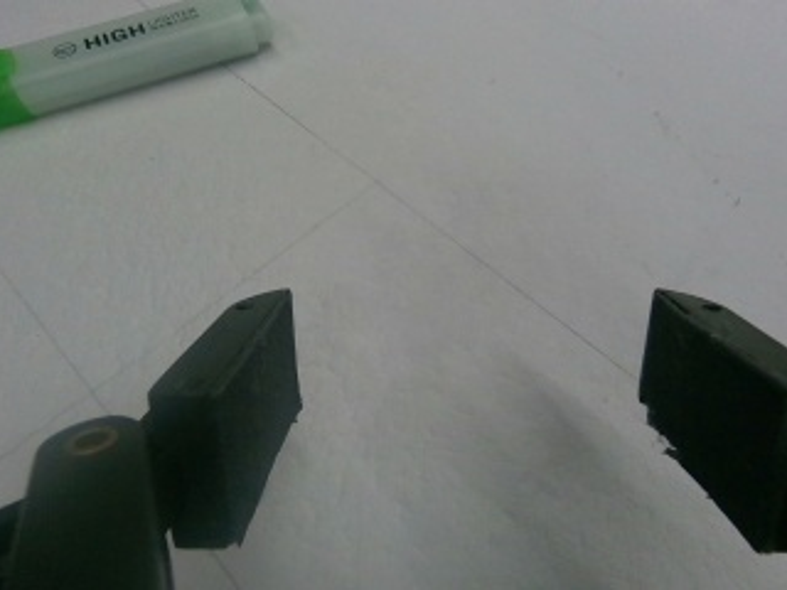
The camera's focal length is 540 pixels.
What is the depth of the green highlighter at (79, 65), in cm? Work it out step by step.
Physical size ≈ 2.2 cm
Edges: (71, 33), (89, 99)
Size in pixels = √((89 − 71)² + (99 − 33)²) = 68 px
Distance = focal length × physical size / size in pixels = 540 × 2.2 / 68 = 17.5 cm
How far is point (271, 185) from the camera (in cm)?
16.0
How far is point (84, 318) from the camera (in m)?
0.136
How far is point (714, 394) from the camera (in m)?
0.078
